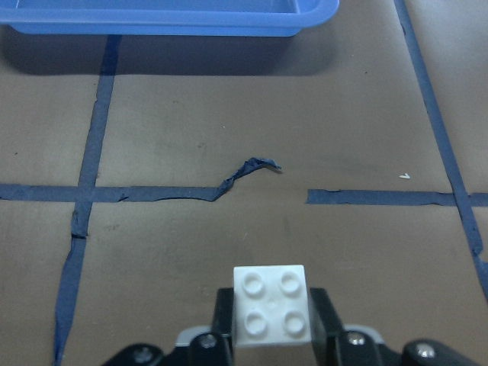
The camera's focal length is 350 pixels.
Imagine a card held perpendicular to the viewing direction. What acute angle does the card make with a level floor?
26°
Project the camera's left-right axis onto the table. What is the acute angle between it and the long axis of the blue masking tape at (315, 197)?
1°
